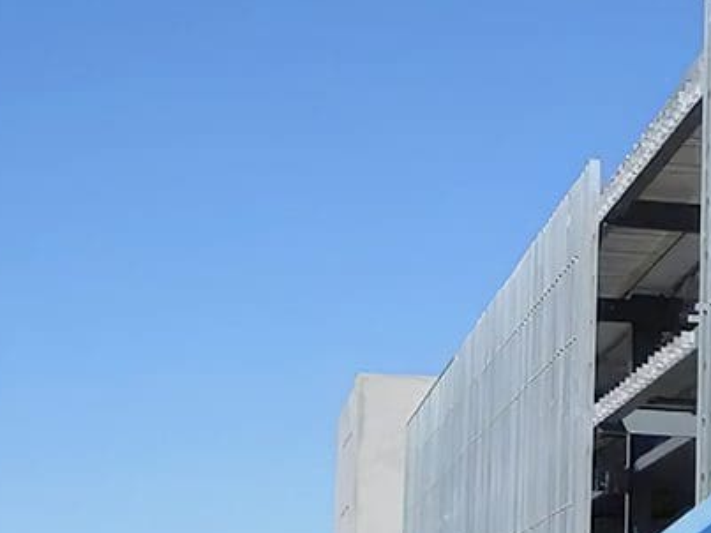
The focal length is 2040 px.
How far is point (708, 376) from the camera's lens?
27.0 meters

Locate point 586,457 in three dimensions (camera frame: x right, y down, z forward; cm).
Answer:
(398, 331, 3507)

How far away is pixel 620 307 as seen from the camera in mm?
40148

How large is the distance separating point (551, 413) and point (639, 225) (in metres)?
4.27

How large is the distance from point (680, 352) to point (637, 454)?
785cm

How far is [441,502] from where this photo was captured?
173 ft

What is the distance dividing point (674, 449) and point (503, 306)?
10.0 metres

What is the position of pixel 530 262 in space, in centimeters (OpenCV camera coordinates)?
(358, -10, 4200)

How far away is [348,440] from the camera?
73.6 metres

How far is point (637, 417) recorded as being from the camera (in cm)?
3544

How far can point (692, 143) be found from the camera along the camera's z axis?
31884 mm

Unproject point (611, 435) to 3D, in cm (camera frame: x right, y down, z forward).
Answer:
(469, 310, 3728)

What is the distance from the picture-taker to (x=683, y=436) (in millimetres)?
35408

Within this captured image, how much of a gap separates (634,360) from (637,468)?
12.0 feet

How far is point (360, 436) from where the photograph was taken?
6898 centimetres

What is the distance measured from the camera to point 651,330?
4103cm
